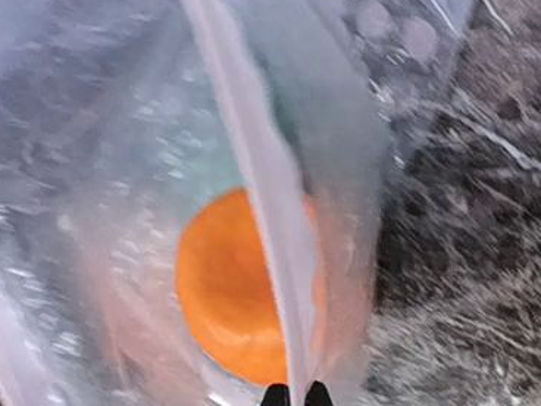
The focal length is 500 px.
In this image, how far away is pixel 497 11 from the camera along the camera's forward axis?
0.301m

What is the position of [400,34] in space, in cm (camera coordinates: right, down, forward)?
(8.6, -11.0, 31.0)

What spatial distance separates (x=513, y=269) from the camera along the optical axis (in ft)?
0.883

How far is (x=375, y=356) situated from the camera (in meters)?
0.298

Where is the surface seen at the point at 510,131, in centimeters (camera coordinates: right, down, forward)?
(14.8, -4.2, 28.4)

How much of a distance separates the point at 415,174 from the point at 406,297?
78 millimetres

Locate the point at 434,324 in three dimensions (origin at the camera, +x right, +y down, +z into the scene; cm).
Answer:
(9.7, 7.4, 28.5)

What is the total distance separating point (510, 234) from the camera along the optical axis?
27.4cm

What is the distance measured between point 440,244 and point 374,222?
44 mm

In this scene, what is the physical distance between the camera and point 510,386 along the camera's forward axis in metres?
0.256

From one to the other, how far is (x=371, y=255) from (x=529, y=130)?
12.6 cm

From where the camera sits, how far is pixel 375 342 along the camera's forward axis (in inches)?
11.84

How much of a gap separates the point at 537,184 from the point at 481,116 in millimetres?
56

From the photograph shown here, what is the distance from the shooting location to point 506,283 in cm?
27.0

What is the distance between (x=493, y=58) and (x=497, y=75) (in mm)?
13

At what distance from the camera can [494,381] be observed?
0.261 m

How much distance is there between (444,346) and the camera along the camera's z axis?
11.00 inches
